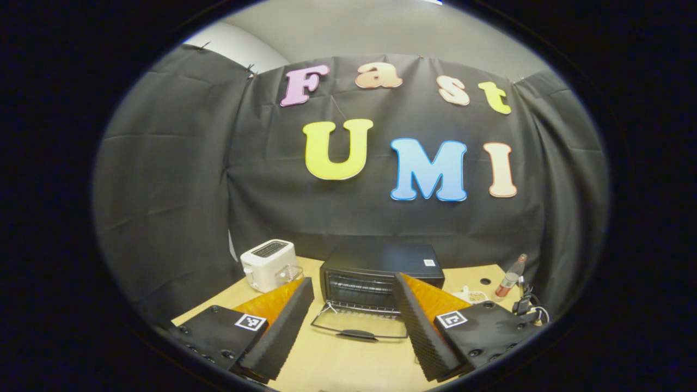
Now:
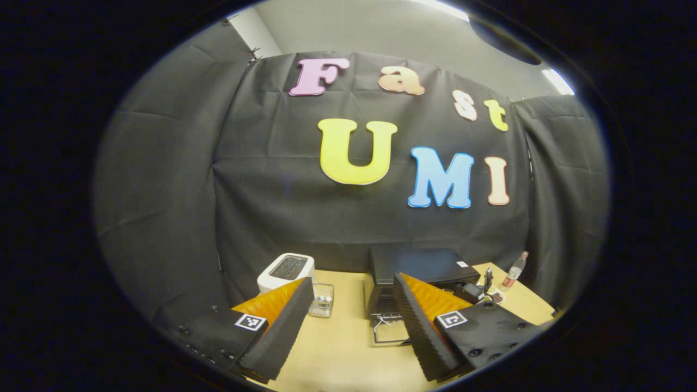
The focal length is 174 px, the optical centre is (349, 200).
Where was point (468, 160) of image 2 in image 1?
[458, 148]
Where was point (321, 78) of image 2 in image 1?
[305, 87]
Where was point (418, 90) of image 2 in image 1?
[395, 82]
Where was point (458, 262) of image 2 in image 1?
[427, 258]
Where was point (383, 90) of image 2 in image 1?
[360, 88]
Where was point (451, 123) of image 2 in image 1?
[437, 111]
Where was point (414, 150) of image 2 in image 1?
[394, 142]
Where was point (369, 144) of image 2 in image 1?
[347, 141]
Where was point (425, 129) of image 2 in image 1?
[406, 121]
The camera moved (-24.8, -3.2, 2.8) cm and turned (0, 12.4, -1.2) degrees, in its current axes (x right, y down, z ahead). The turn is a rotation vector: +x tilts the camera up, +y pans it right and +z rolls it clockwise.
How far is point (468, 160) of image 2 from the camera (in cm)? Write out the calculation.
In image 1: (458, 148)
Lens distortion: too large to triangulate
Depth ~ 72.1 cm
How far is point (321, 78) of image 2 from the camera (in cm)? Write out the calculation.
In image 1: (305, 87)
Lens distortion: too large to triangulate
Depth ~ 68.3 cm
